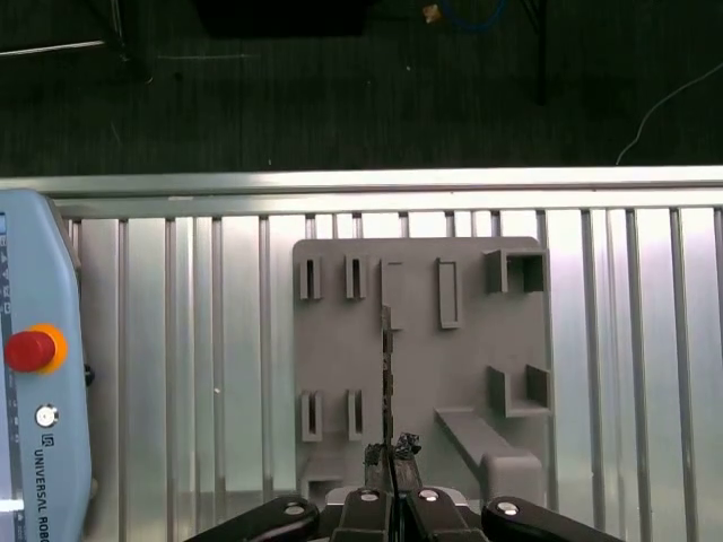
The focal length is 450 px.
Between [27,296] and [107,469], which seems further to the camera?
[107,469]

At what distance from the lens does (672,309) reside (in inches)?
15.02

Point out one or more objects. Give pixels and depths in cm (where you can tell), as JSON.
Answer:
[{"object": "grey fixture tray", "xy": [339, 361], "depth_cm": 36.8}, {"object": "ram", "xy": [388, 361]}]

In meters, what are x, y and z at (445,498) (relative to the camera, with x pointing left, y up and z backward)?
(-0.021, -0.055, -0.111)

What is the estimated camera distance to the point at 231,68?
1.188 m

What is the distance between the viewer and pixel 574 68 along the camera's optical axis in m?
1.226

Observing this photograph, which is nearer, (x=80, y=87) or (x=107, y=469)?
(x=107, y=469)

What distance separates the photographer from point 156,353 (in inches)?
14.59

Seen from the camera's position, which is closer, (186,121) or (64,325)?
(64,325)

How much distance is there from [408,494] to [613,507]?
0.353m

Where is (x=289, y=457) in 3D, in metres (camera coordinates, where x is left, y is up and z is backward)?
(0.058, -0.150, -0.369)

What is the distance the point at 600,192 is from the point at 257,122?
0.991m

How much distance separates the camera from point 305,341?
36.8 cm

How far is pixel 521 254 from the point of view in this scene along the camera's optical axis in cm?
33.9

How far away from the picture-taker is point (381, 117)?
119.4 centimetres

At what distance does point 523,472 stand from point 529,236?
0.211 meters

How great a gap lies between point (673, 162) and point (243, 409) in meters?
1.360

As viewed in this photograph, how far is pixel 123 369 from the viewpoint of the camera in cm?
37.1
